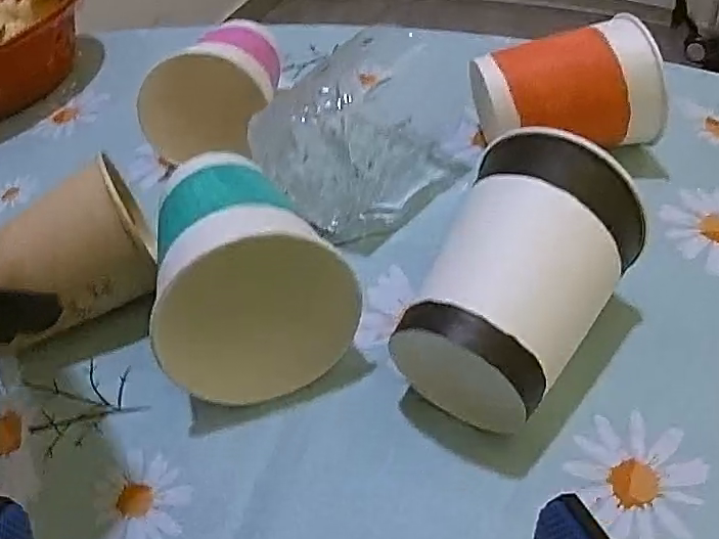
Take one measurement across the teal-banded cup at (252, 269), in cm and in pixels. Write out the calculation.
True span ~ 6.9 cm
Edge pixels: (157, 358), (305, 221)
Apparent span = sqrt((305 - 157)**2 + (358 - 221)**2) = 202 px
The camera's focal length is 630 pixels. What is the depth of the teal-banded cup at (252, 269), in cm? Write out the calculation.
Distance from the camera = focal length * true span / apparent span = 630 * 6.9 / 202 = 21.5 cm
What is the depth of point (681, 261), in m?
0.245
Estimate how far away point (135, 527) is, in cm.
21.8
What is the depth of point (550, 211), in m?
0.191
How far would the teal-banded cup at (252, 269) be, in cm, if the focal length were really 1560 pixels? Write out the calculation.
Distance from the camera = focal length * true span / apparent span = 1560 * 6.9 / 202 = 53.3 cm
